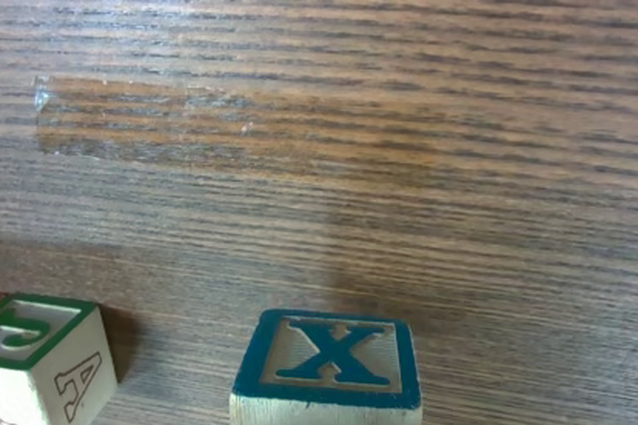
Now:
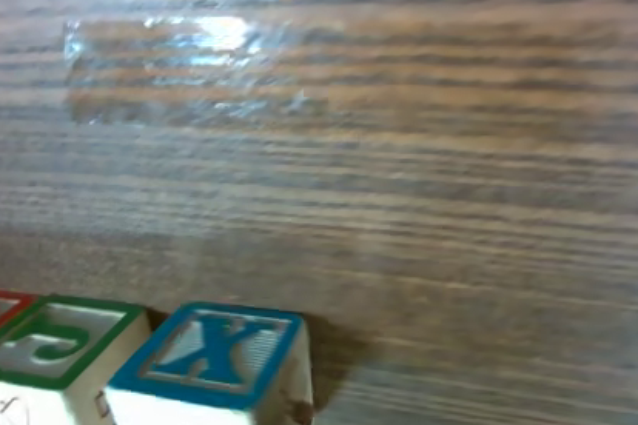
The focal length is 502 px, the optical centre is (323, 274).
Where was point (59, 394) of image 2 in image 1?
[25, 374]
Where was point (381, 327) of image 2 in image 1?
hidden
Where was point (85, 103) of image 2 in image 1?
[51, 138]
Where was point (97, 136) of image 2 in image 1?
[61, 164]
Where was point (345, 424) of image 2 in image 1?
hidden
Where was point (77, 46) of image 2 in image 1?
[46, 95]
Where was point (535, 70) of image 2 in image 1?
[391, 135]
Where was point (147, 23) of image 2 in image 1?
[104, 82]
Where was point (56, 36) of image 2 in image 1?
[29, 85]
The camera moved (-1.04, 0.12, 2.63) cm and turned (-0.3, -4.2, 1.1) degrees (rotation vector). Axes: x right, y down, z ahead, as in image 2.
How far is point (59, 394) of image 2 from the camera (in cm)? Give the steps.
Match in image 1: (25, 374)
Lens distortion: small
Without the rotation = (25, 374) rotated by (0.3, 4.2, -1.1) degrees = (75, 373)
Disparity in y = 373 - 394 = -21 px
Pixels from centre = 373 - 274 = 99 px
Depth = (focal length * move down - pixels from centre * move ahead) / disparity = (502 * 0.12 - 99 * 2.63) / (-21) = (60.24 - 260.37) / (-21) = -200.13 / (-21) = 9.5 cm
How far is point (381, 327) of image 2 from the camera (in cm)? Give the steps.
Match in image 1: hidden, so can't triangulate
Depth by eye: about 10.1 cm
